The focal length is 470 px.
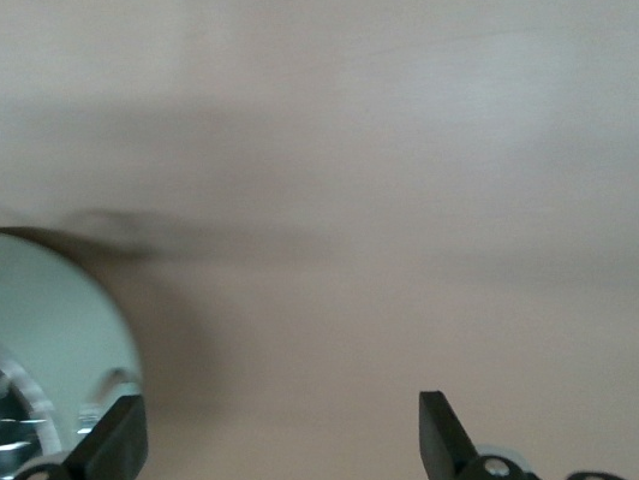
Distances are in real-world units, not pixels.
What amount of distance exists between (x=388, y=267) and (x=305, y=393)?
144 mm

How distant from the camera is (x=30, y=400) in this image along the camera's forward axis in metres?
0.276

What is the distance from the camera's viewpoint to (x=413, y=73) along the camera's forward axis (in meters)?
0.359

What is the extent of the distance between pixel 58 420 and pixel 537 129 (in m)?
0.398

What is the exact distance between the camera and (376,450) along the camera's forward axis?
453 mm

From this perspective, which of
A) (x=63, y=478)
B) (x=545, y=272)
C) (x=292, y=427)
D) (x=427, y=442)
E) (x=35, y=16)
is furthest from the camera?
(x=292, y=427)

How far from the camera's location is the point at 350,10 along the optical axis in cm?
34.6

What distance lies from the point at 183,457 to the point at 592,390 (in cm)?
39.5

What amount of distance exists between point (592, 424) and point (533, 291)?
0.153 metres

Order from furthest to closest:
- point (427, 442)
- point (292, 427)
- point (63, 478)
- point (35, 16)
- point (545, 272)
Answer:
point (292, 427), point (545, 272), point (35, 16), point (427, 442), point (63, 478)

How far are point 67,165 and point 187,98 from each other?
0.379 feet

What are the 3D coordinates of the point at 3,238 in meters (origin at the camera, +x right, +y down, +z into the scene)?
(-0.250, -0.001, 0.361)

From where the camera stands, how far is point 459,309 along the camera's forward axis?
413 millimetres

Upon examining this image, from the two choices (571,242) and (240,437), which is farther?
(240,437)

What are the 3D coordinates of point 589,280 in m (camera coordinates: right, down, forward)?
(0.235, 0.036, 0.406)

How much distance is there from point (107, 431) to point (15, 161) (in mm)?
337

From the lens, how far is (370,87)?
1.186 ft

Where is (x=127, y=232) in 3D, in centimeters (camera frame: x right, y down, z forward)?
(-16.3, -0.6, 39.3)

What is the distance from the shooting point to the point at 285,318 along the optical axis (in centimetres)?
41.5

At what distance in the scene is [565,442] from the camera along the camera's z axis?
1.479 ft

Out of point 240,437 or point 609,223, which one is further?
point 240,437

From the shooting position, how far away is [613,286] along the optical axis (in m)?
0.407

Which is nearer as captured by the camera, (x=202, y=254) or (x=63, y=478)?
(x=63, y=478)
